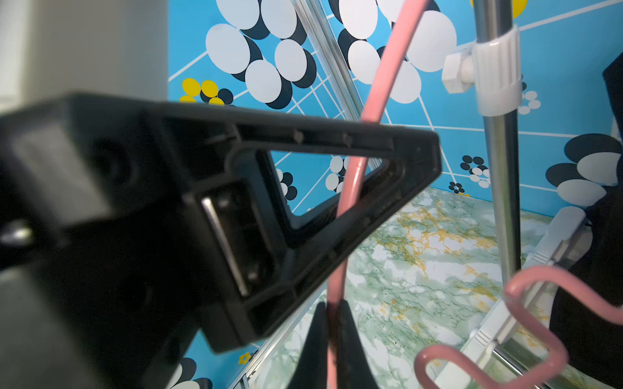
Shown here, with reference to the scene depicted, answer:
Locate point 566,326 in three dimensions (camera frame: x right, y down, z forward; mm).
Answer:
(352, 186, 315)

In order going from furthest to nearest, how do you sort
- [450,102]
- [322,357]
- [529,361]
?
[450,102] > [529,361] > [322,357]

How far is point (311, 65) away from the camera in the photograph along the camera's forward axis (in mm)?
522

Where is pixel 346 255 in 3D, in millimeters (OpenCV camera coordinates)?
(8, 21, 75)

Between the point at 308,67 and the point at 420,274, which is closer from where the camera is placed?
the point at 420,274

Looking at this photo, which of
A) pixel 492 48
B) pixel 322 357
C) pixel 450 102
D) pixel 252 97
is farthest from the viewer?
pixel 252 97

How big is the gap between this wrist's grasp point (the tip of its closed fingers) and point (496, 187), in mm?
214

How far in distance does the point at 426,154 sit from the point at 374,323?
1.544ft

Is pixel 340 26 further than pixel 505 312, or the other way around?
pixel 340 26

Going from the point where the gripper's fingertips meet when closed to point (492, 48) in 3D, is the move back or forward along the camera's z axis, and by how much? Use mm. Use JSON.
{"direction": "forward", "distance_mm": 49}

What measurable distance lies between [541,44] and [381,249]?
44.8 cm

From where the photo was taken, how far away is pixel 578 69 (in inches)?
10.67

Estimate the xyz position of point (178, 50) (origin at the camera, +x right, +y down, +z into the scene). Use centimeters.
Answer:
(-25.5, -23.0, 37.9)

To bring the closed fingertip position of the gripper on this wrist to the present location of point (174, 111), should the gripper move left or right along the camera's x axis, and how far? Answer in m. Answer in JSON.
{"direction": "left", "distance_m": 0.036}

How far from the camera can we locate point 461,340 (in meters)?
0.370

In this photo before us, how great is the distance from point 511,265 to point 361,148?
12.97 inches

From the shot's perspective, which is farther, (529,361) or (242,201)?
(529,361)

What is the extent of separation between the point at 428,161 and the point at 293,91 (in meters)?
0.492

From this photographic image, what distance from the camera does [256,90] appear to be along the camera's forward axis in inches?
18.30

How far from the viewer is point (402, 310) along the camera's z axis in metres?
0.445

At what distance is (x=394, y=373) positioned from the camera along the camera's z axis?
0.384 metres

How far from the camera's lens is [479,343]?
0.325 metres

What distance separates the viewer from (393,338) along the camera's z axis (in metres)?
0.421

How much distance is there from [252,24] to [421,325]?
64.0 centimetres

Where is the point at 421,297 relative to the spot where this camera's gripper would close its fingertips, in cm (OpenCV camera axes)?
(19.9, 15.3, 35.0)

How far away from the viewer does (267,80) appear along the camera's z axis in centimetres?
47.4

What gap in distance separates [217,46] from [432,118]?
0.446 m
